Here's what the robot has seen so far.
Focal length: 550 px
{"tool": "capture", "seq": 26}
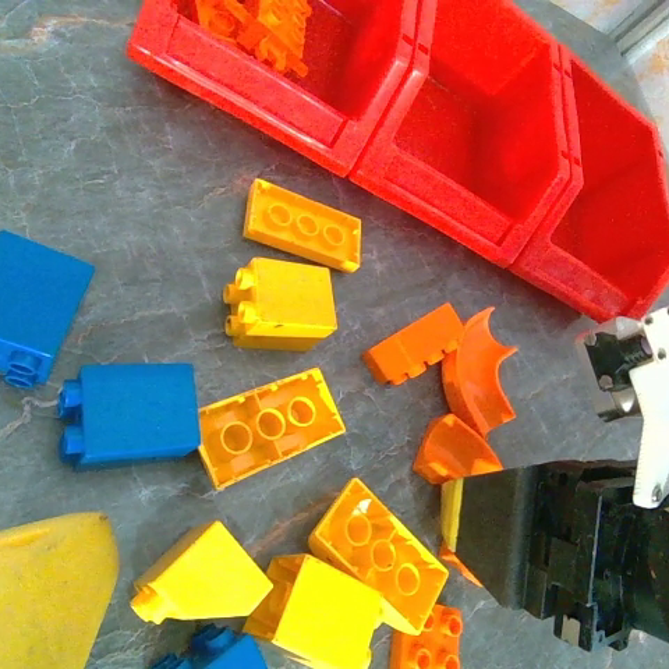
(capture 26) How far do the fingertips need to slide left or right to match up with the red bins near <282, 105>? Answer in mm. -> 50 to the left
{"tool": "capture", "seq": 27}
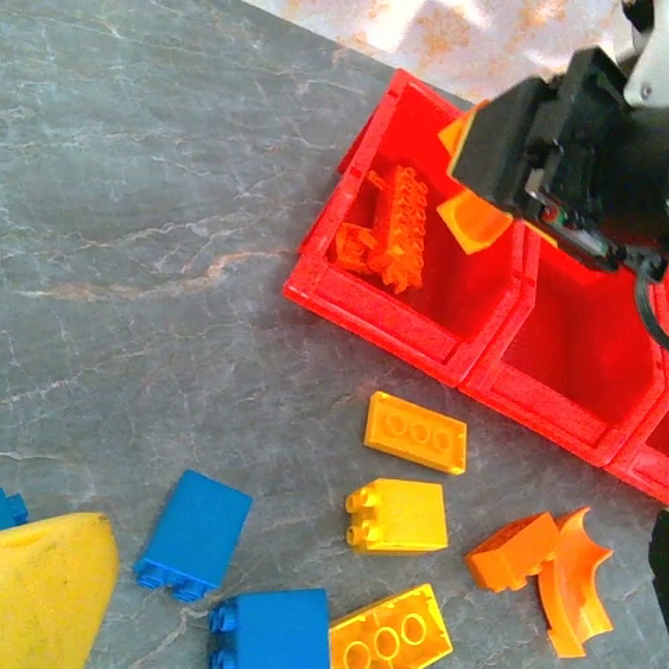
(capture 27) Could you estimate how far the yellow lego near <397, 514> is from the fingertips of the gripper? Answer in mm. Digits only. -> 184
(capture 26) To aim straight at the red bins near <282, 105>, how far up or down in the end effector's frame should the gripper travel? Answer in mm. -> 57 up
